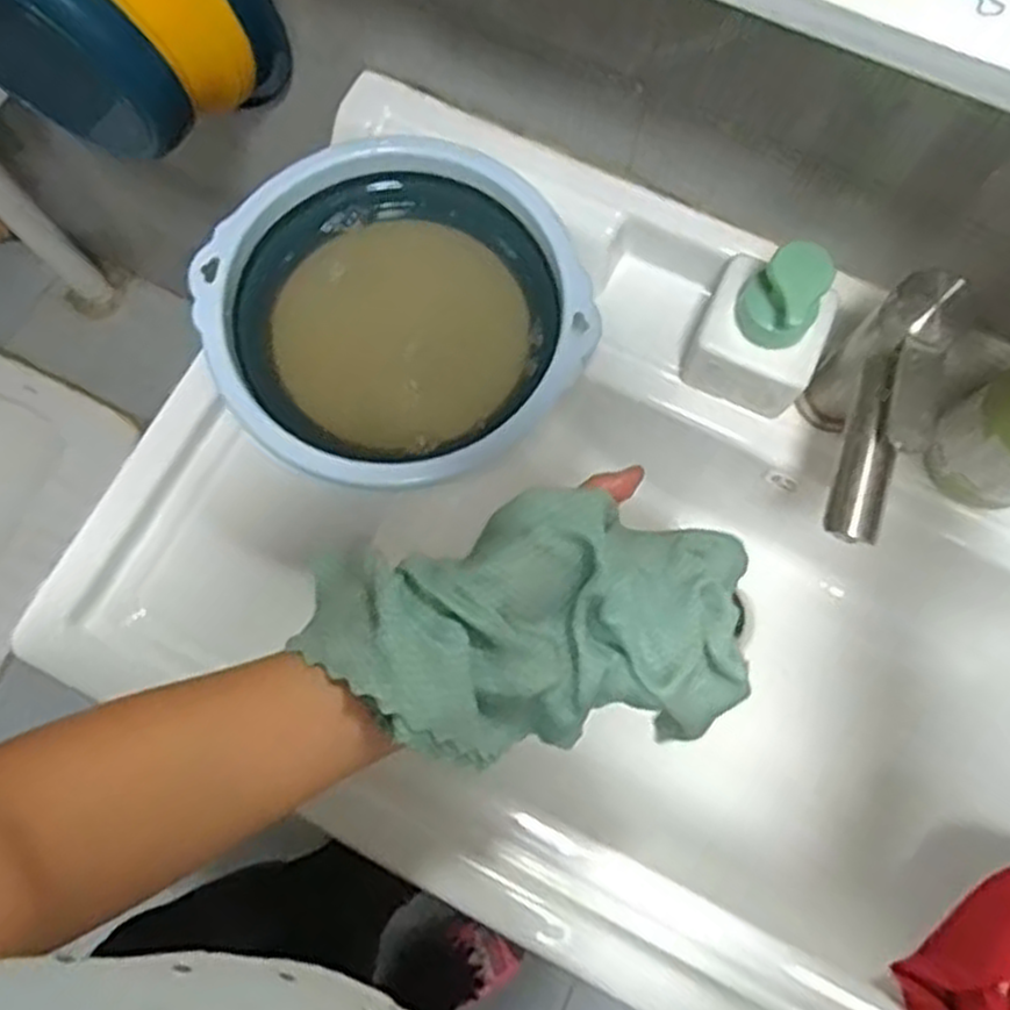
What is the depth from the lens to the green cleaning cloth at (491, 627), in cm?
42.3
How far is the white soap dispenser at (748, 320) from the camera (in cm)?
56.5
